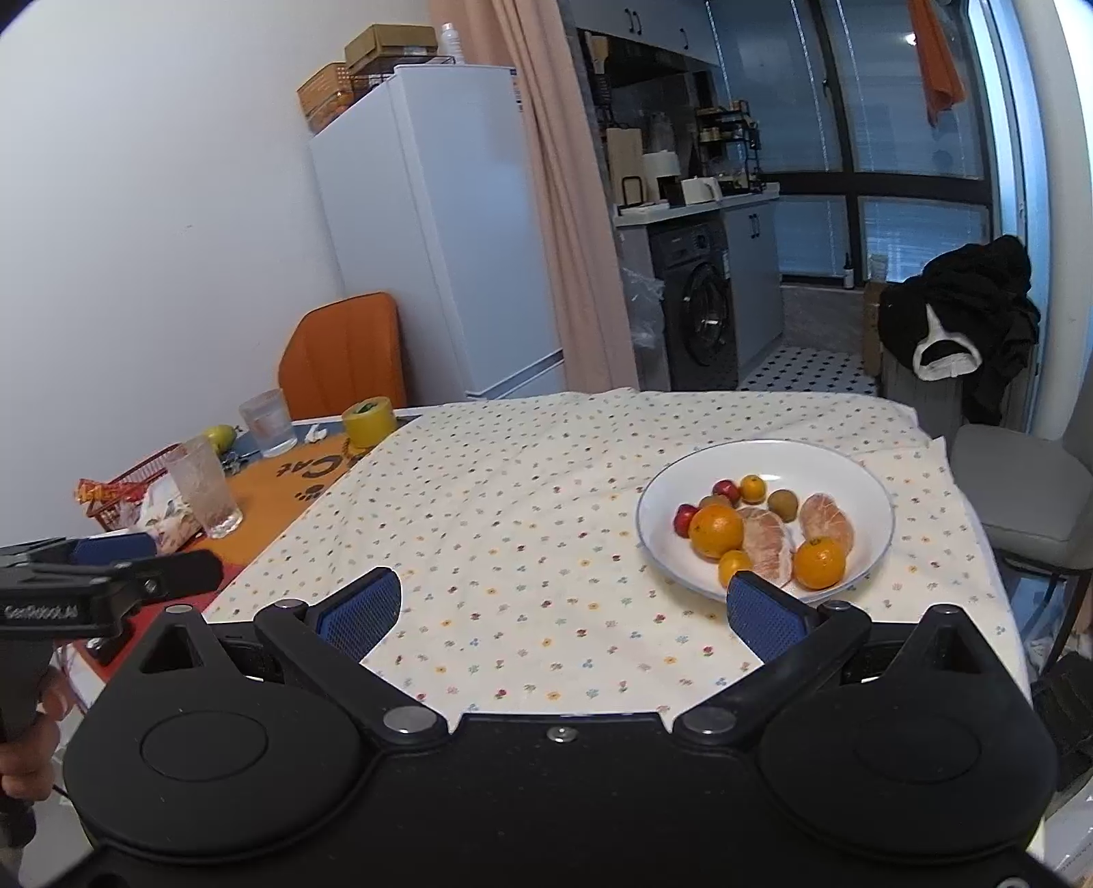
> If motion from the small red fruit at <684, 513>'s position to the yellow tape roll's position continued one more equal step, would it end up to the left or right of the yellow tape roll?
left
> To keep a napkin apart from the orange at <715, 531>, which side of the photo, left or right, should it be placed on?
left
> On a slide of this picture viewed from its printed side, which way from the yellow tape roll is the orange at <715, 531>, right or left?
right
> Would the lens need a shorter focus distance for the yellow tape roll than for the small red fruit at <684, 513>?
no
